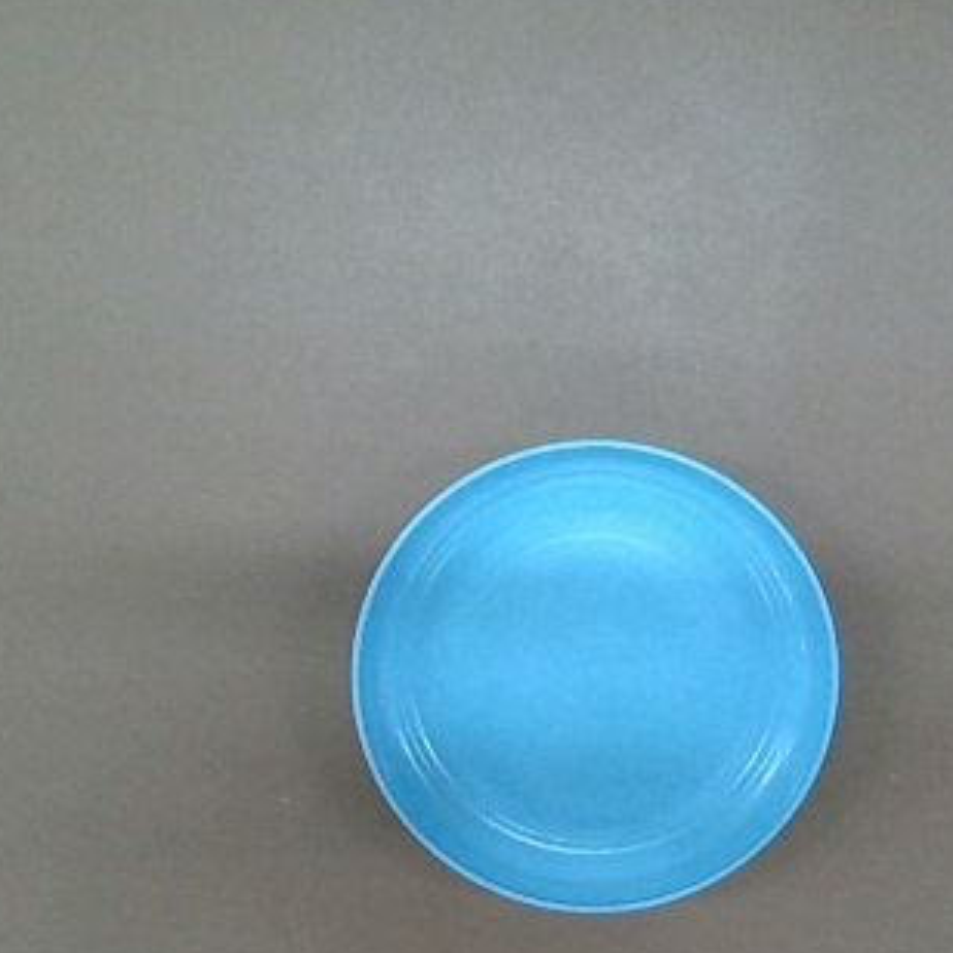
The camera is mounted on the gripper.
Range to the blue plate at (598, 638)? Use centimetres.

That's 50.7 cm.

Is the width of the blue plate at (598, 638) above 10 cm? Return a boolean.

true

